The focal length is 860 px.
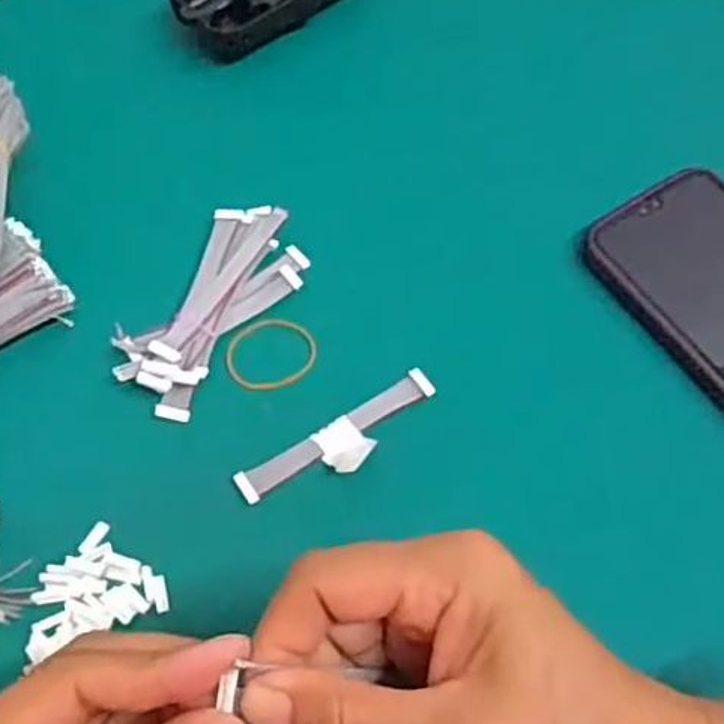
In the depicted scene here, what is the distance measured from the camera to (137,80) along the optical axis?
490 millimetres

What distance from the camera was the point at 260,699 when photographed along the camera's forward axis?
0.219 meters

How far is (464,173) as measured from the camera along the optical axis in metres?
0.489

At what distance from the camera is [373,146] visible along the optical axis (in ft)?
1.638

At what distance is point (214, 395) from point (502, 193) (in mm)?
216

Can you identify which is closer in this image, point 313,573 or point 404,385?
point 313,573

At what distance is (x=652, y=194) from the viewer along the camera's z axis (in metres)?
0.398

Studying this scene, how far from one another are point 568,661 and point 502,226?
0.310 m

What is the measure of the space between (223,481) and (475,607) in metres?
0.154

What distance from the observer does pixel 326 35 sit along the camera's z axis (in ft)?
1.609

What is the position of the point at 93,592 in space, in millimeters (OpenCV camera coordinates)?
(-100, 86, 317)

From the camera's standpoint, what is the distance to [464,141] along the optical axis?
48.7 cm

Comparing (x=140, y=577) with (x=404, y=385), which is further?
(x=404, y=385)

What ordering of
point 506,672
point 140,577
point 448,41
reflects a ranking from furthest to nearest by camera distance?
point 448,41 > point 140,577 > point 506,672

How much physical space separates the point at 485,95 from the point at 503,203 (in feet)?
0.197

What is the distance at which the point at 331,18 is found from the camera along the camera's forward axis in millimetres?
488

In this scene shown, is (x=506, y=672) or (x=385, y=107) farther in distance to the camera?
(x=385, y=107)

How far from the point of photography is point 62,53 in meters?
0.478

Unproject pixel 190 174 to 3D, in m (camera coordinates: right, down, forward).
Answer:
(-0.100, -0.109, 0.503)

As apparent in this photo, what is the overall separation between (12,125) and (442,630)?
0.277 m

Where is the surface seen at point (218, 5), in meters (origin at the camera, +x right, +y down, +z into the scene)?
(-0.074, -0.185, 0.450)

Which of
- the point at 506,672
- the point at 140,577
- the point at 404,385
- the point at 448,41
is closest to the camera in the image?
the point at 506,672
